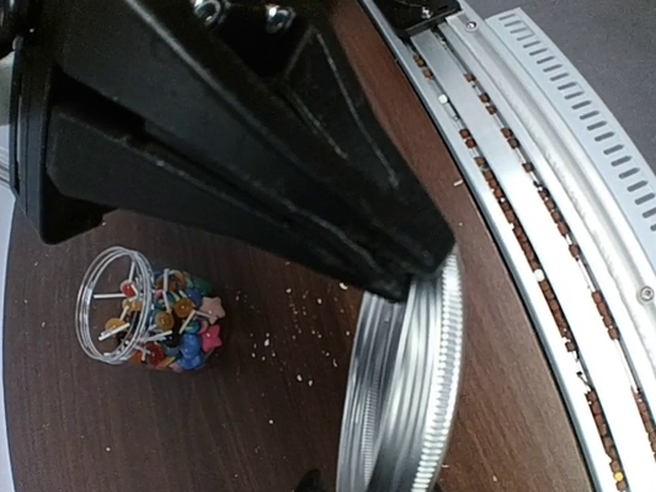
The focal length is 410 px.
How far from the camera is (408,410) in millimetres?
66

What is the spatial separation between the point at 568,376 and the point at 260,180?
0.240m

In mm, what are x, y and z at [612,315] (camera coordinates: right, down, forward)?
(180, 42, 217)

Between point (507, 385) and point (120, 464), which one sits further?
point (120, 464)

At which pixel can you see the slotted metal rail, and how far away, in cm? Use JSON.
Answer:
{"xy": [600, 212], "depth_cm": 24.0}

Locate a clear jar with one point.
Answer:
[113, 305]

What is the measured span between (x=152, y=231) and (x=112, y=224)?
0.084 metres

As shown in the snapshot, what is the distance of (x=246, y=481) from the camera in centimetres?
28.4

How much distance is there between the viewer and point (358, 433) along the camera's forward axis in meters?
0.112

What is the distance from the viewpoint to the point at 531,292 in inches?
9.69

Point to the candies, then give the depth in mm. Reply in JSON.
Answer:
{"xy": [184, 326], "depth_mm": 298}

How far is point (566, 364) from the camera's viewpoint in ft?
0.726

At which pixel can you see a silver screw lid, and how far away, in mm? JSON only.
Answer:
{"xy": [403, 410], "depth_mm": 66}

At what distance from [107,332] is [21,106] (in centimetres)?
25.2

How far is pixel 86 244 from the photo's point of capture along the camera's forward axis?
0.475 metres

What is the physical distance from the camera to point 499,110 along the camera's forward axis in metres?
0.298

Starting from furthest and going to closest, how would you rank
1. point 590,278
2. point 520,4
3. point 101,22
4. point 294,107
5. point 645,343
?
point 520,4 > point 590,278 > point 645,343 > point 294,107 > point 101,22

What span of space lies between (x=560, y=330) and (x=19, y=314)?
696mm

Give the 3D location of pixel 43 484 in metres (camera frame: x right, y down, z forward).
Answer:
(-0.379, 0.296, 0.391)

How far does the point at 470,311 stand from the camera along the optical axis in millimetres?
260

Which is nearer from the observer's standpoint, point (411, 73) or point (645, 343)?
point (645, 343)
